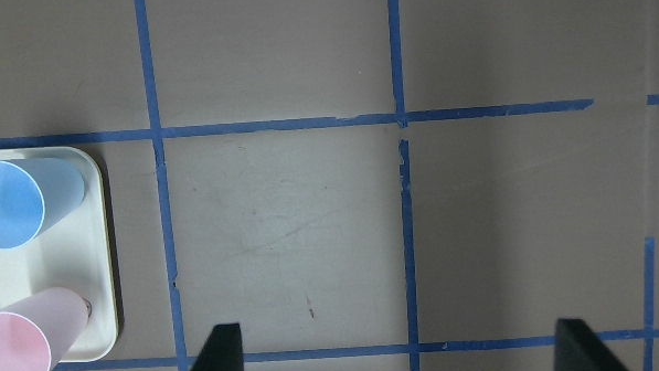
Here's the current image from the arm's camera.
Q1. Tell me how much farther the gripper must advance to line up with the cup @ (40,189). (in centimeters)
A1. ~26.3 cm

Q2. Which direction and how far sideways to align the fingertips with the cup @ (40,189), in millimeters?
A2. 277 mm left

